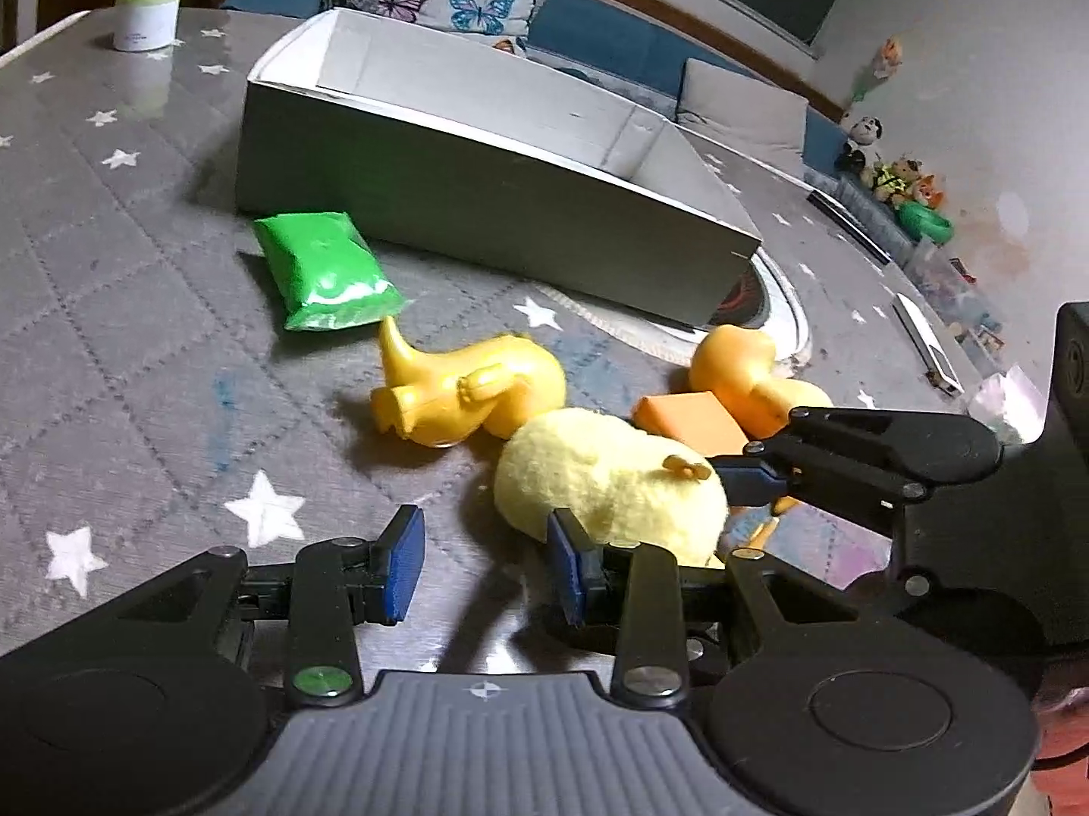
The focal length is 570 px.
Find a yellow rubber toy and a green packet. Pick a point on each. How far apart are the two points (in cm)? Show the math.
Yellow rubber toy: at (476, 388), depth ≈ 18.0 cm
Green packet: at (324, 272), depth ≈ 21.3 cm
Gap across the image ≈ 7.6 cm
Depth gap = 21.3 − 18.0 = 3.3 cm
Total distance = √(gap across the image² + depth gap²) = √(7.6² + 3.3²) = 8.3 cm
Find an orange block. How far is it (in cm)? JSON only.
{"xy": [689, 418], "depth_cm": 23.5}
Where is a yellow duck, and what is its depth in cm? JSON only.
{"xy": [749, 373], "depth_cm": 24.9}
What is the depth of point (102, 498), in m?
0.15
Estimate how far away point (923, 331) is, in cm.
51.1
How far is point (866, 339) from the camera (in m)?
0.44
